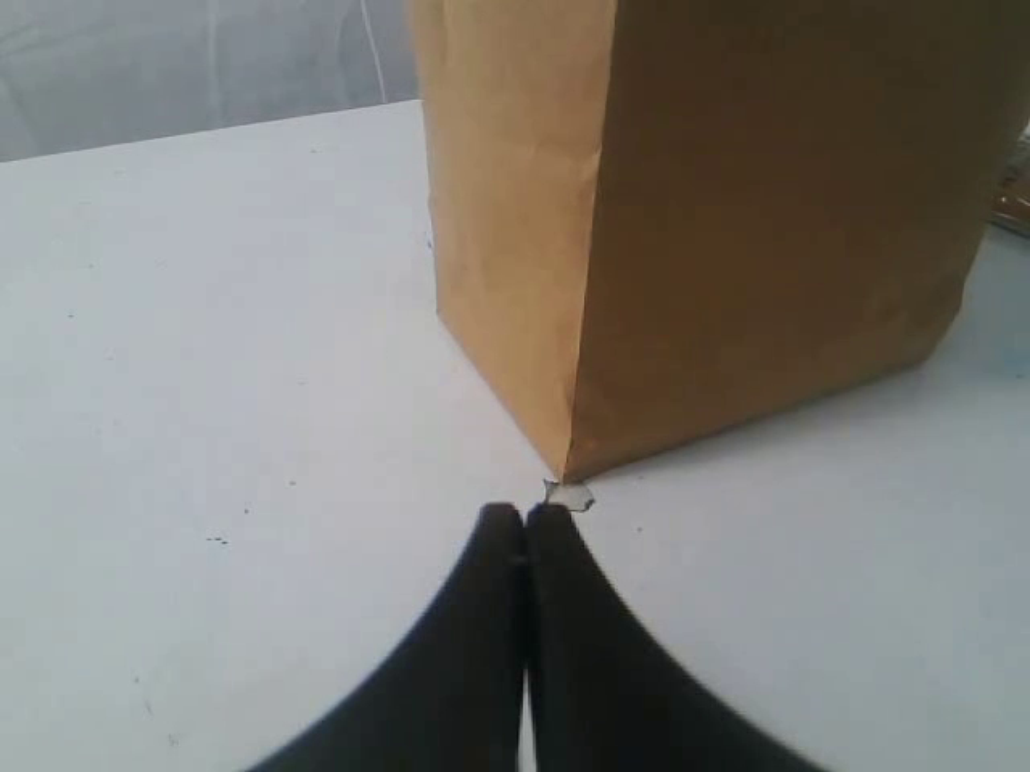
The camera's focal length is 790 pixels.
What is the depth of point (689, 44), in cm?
20.7
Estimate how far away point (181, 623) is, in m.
0.28
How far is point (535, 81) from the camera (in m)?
0.23
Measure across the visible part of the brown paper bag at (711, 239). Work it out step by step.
Physical size ~ 22.9 cm
Edges: (435, 239), (979, 239)
Apparent size = 979 - 435 = 544 px
